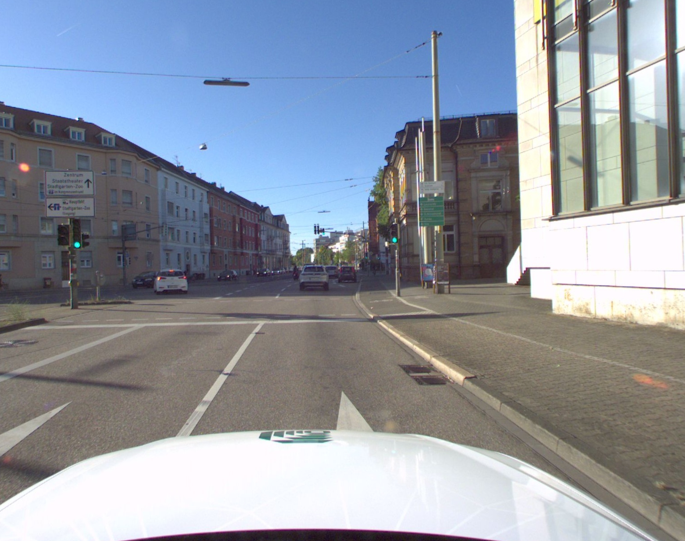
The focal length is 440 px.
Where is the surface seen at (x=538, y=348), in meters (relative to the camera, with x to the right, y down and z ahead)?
(3.07, 1.24, 7.42)

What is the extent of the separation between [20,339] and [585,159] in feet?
42.6

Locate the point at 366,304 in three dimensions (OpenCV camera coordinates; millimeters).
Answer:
(786, 1264, 16561)

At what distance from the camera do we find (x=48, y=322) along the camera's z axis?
11313mm

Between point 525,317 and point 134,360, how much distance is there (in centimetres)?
867

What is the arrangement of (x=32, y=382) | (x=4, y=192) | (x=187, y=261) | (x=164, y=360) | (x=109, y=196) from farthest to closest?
(x=187, y=261)
(x=109, y=196)
(x=4, y=192)
(x=164, y=360)
(x=32, y=382)

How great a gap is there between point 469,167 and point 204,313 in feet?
83.6

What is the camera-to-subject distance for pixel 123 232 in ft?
143

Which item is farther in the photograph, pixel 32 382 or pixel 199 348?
pixel 199 348

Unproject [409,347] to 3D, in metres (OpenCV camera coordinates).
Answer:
(1.20, 1.42, 8.42)

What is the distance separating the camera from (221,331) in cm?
990

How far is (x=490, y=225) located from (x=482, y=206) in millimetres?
1418

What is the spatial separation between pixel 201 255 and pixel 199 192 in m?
10.1

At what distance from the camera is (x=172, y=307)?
50.5 feet

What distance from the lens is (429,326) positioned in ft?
33.8

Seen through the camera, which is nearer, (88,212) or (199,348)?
(199,348)

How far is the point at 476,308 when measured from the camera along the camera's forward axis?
12.9 m

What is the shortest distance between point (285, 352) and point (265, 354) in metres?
0.42

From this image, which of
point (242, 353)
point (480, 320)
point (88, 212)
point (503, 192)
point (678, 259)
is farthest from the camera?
point (503, 192)

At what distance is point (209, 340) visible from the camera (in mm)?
8573

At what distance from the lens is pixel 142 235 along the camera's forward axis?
49.2 m

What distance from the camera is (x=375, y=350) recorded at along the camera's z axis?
26.3 ft

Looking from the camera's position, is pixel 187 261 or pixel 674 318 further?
pixel 187 261
